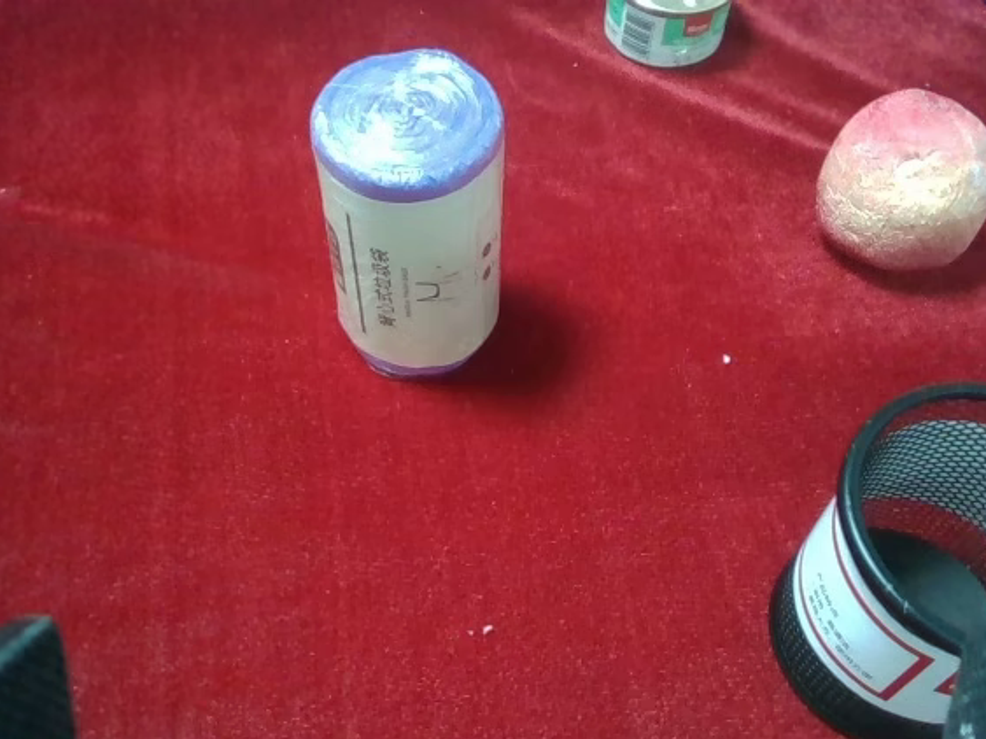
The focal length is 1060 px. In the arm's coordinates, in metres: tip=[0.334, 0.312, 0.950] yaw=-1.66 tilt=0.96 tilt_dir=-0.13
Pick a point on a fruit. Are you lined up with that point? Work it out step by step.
Fruit: at (908, 175)
Where the gripper would land if lowered vertically: below the picture
Gap right in the picture ≈ 0.181 m
Gap up in the picture ≈ 0.271 m
Picture right, in the arm's axes = (cos(yaw), sin(yaw)) = (cos(-1.66), sin(-1.66)) = (-0.089, -0.996)
Picture up, in the arm's axes = (-sin(yaw), cos(yaw)) = (0.996, -0.089)
Move = gap right · picture right + gap up · picture up = 0.181 · (-0.089, -0.996) + 0.271 · (0.996, -0.089) = (0.254, -0.204) m
New position = tip + move = (0.334, 0.312) + (0.254, -0.204) = (0.588, 0.108) m
Length of the move = √(0.254² + (-0.204)²) = 0.326 m
Lined up (within 0.02 m)? 0.326 ≥ 0.02, so no
